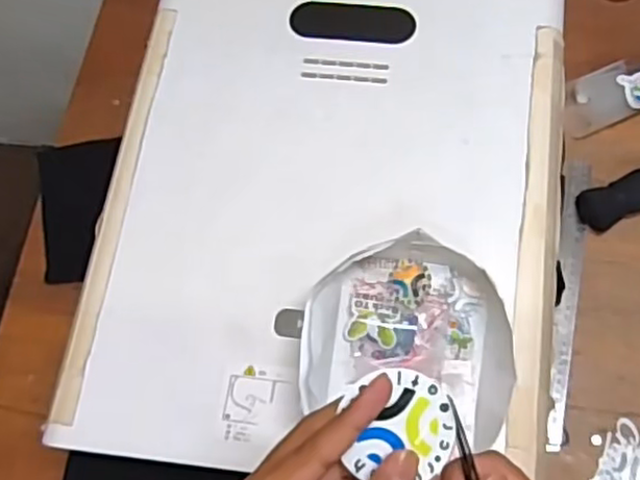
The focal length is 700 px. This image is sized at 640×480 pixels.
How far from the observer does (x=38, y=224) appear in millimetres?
823

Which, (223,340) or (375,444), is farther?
(223,340)

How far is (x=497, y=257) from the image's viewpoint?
1.896 feet

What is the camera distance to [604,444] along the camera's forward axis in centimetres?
67.7

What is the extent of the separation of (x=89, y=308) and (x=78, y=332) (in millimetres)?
22

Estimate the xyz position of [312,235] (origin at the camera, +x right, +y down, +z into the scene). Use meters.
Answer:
(-0.006, -0.004, 0.614)

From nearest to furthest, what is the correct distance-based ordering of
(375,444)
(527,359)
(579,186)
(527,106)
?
(375,444), (527,359), (527,106), (579,186)

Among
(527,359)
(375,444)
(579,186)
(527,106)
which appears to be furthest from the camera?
(579,186)

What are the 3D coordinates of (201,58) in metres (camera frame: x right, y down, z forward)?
(-0.113, -0.175, 0.685)

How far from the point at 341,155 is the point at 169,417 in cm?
26.9

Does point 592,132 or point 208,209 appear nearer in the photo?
point 208,209

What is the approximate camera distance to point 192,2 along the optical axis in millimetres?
706

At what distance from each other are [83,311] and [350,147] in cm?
27.4

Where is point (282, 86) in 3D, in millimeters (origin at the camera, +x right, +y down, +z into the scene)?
(-34, -146, 667)

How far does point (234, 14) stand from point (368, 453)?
0.497 metres

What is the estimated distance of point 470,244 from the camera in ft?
1.900

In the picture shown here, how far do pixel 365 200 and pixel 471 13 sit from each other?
0.220m

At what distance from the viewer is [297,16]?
69.0cm

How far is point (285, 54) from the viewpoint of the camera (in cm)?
67.8

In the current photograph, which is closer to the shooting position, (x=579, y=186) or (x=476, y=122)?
(x=476, y=122)

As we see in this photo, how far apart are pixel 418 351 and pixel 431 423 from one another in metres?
0.218

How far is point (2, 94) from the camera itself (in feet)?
6.106

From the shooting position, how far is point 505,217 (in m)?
0.590
